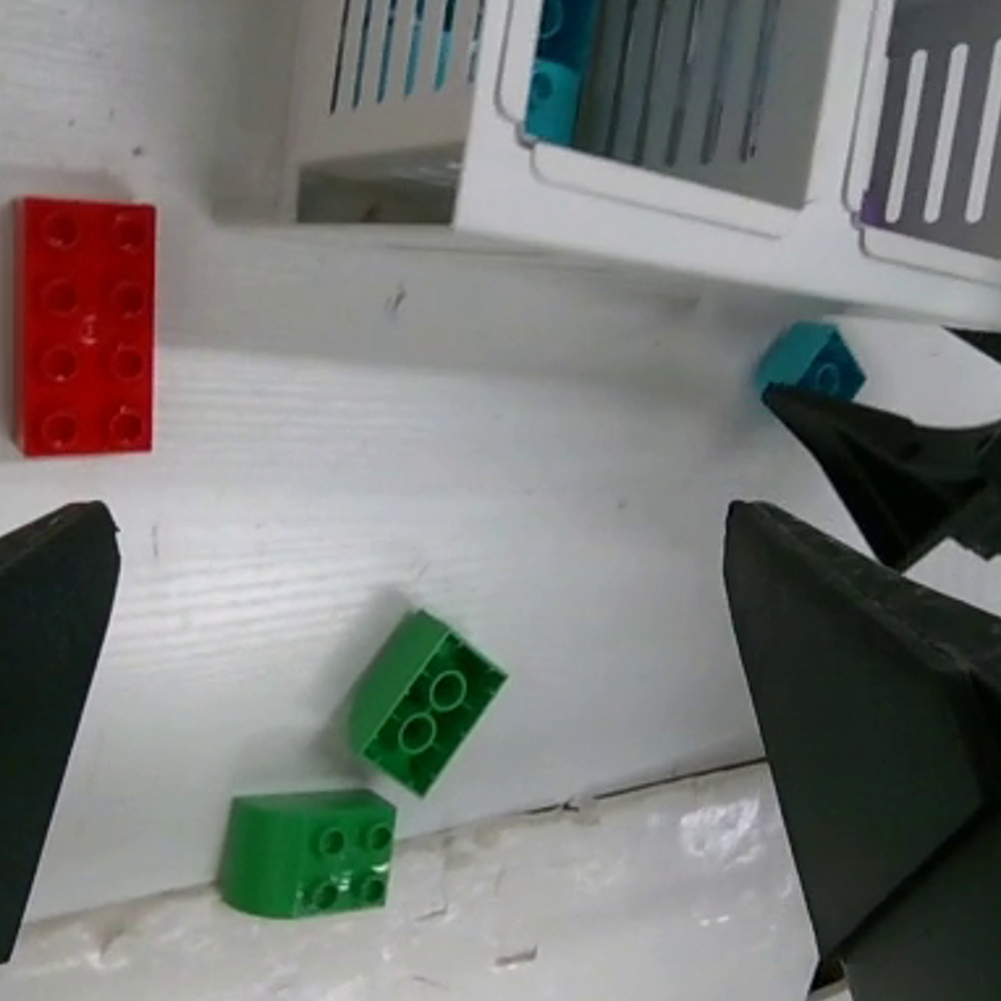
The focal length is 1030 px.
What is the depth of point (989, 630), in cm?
9.4
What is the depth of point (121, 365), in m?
0.258
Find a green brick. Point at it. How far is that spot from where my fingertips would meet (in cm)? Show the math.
Where the fingertips would meet: at (412, 525), depth ≈ 14.9 cm
Green brick: at (307, 855), depth ≈ 30.6 cm
Ahead = object depth - fingertip depth = 30.6 - 14.9 = 15.7 cm
Right of the fingertips ≈ -3.8 cm
Down from the fingertips ≈ 11.7 cm
Total distance = √(ahead² + right² + down²) = √(15.7² + (-3.8)² + 11.7²) = 19.9 cm
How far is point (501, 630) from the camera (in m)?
0.357
